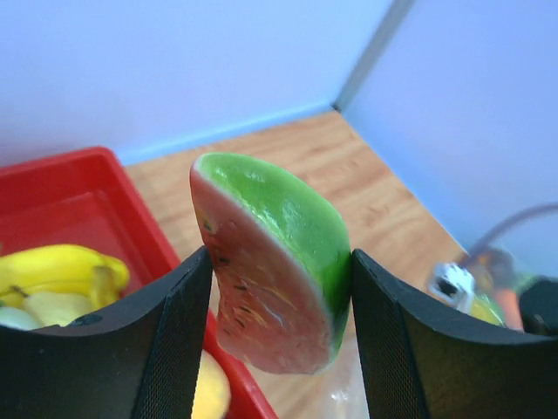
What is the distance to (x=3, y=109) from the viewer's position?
0.375m

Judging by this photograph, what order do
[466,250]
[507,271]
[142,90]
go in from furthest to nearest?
[466,250] > [507,271] > [142,90]

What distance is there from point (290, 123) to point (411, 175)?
0.322m

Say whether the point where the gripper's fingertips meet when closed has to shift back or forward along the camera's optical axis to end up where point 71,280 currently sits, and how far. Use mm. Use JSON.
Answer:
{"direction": "forward", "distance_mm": 222}

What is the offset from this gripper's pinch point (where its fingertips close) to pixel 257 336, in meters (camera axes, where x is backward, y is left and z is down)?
(-0.001, 0.011, 0.035)

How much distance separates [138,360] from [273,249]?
54 mm

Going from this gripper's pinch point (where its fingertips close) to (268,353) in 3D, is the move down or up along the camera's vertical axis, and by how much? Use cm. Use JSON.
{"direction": "down", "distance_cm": 4.3}

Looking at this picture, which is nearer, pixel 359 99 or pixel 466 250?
pixel 466 250

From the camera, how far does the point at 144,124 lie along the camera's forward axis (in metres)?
0.529

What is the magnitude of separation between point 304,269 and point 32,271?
0.367 meters

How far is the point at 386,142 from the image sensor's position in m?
0.841

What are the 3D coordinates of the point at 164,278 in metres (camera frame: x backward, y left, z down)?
(-0.105, 0.037, 0.021)

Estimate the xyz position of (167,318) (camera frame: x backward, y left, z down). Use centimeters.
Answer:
(-8.9, 3.1, 2.8)

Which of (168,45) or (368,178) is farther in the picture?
(368,178)

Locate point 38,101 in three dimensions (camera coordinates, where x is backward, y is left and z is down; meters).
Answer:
(-0.392, 0.287, -0.129)

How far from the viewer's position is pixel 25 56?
34.7 centimetres

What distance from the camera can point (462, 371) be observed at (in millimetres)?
56

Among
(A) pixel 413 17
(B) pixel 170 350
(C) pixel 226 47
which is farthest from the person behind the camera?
(A) pixel 413 17

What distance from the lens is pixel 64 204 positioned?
0.465 meters

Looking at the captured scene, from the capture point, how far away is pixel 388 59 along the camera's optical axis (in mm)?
762

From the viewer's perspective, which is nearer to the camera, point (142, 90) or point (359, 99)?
point (142, 90)

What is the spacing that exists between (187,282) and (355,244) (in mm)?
545

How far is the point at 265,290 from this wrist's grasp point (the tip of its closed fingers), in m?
0.023

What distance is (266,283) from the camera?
0.414ft

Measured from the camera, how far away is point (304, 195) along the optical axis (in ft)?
0.412

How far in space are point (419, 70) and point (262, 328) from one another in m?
0.738

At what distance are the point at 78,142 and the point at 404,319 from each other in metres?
0.524
